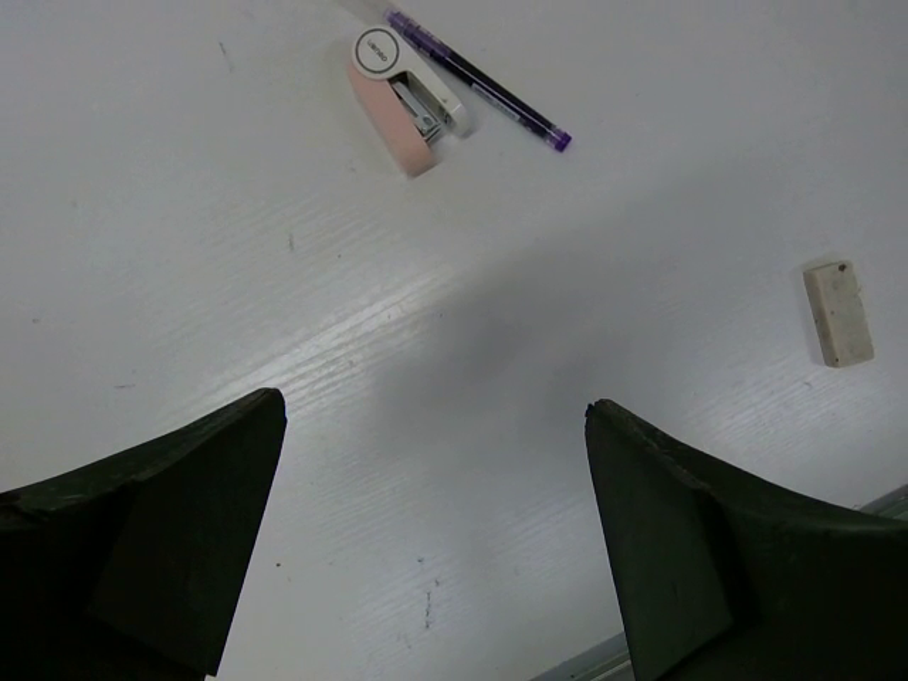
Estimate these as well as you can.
To line up with the beige eraser at (833, 291), the gripper must shift right.
Along the tool axis, the beige eraser at (833, 291) sits beyond the tool tip by 12.6 centimeters.
Measured from the fingertips, the pen at (414, 34) is 22.3 centimeters away.
